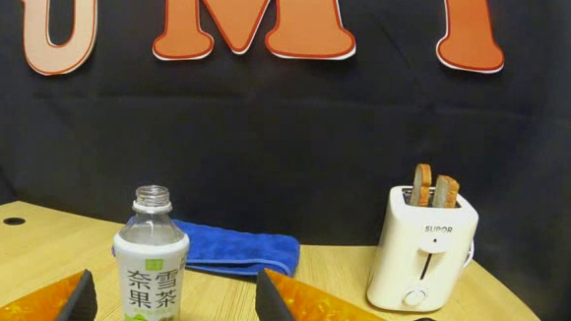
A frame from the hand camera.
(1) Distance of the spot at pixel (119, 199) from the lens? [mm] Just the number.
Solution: 536
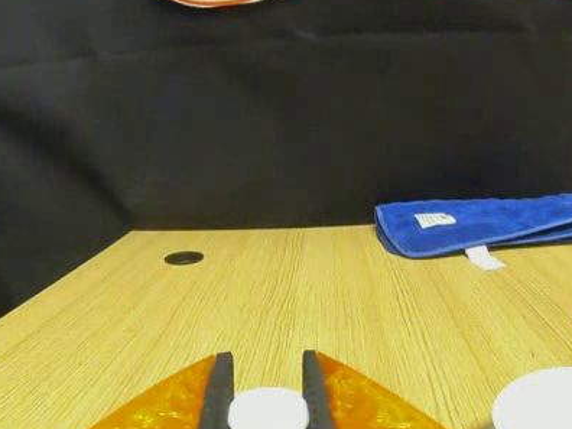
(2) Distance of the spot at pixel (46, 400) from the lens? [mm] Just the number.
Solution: 289
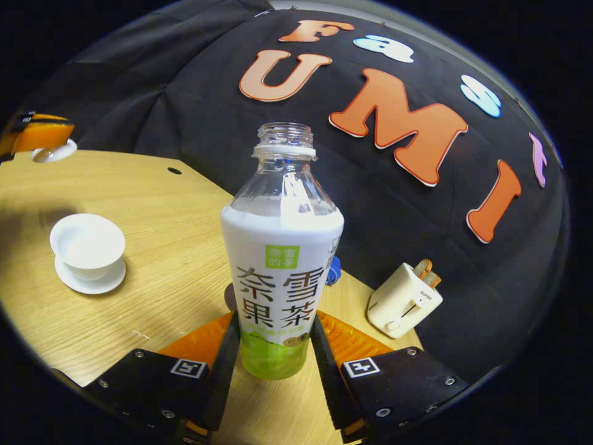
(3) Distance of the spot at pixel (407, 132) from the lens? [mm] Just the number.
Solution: 405
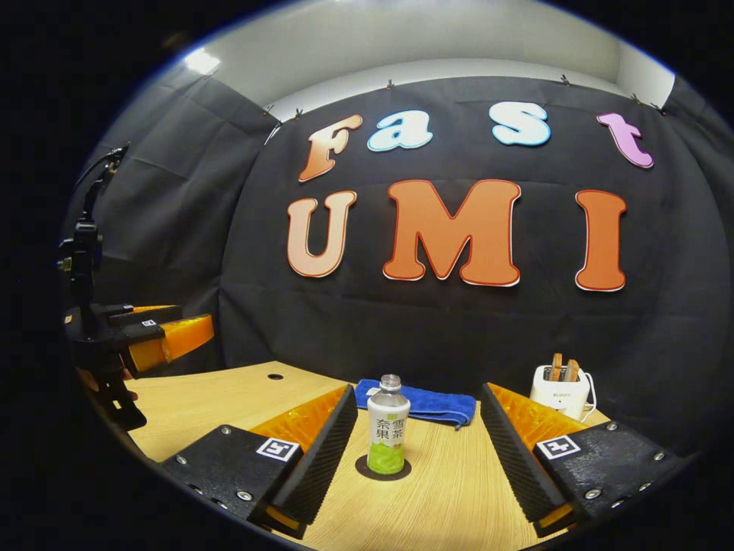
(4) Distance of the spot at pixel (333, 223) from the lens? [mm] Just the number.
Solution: 718
